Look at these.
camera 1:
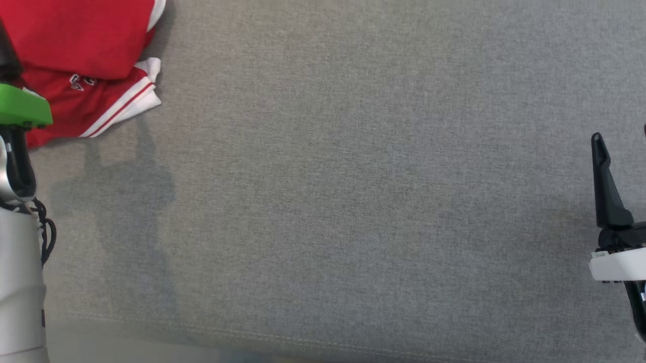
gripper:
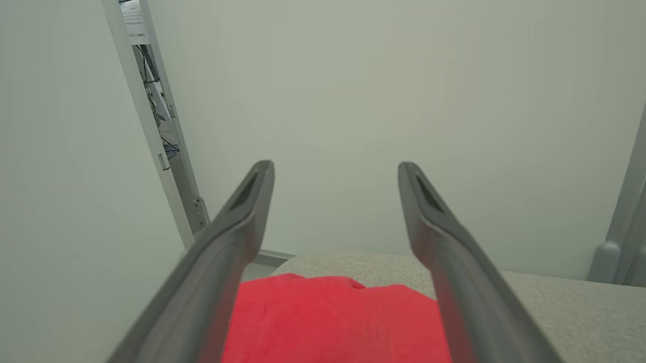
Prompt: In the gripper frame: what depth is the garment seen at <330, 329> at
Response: About 18.4 cm.

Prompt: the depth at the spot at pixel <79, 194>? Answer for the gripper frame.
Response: Its depth is about 45.4 cm.

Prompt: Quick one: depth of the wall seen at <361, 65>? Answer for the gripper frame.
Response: That's 55.7 cm.

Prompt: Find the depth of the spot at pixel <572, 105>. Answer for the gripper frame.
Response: I'd say 47.0 cm.

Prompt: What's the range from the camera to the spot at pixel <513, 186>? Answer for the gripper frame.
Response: About 56.2 cm.

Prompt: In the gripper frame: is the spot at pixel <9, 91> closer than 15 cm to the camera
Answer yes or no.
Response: no

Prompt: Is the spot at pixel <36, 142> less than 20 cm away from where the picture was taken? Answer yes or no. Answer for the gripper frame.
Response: no

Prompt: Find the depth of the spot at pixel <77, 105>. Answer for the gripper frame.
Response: 43.0 cm from the camera.

